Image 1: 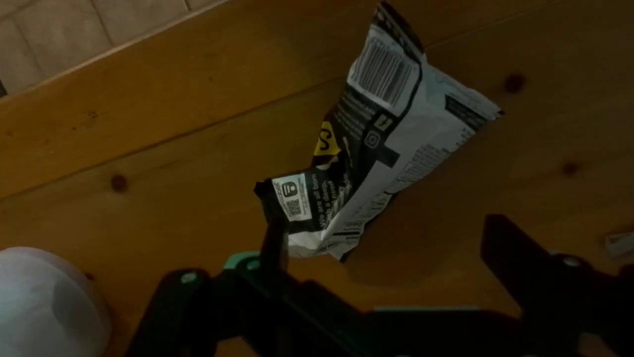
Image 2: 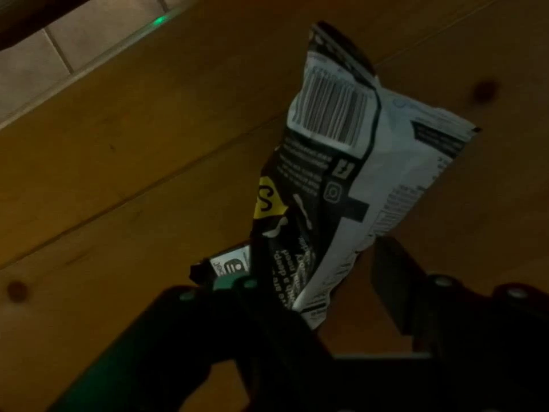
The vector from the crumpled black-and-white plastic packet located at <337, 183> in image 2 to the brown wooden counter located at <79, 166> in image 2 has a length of 179 mm.
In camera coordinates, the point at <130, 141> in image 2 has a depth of 268 mm.
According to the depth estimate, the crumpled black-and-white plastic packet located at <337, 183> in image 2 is 193 mm from the camera.
